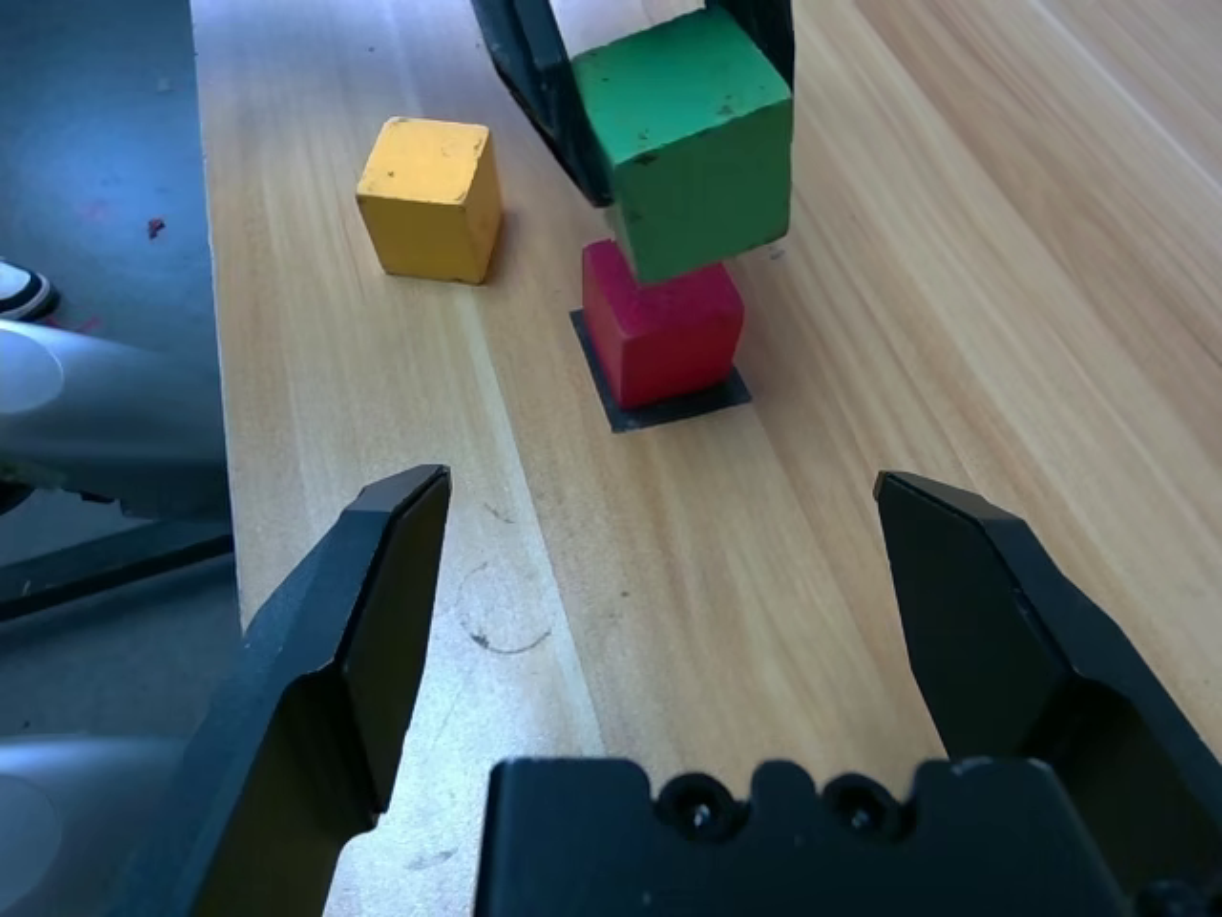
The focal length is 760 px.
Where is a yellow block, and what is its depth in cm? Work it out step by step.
Position in the image: (430, 190)
Edges: (421, 275), (437, 123)
Span in pixels = sqrt((437 - 421)**2 + (275 - 123)**2) = 153 px
True span ~ 5.3 cm
Distance = focal length * true span / span in pixels = 760 * 5.3 / 153 = 26.3 cm
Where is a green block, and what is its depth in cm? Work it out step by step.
Position in the image: (690, 109)
Edges: (607, 172), (790, 105)
Span in pixels = sqrt((790 - 607)**2 + (172 - 105)**2) = 195 px
True span ~ 4.0 cm
Distance = focal length * true span / span in pixels = 760 * 4.0 / 195 = 15.6 cm
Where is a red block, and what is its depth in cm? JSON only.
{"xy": [663, 339], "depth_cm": 22.5}
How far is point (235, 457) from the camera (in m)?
0.243
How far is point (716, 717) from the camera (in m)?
0.205
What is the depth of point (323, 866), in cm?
8.3
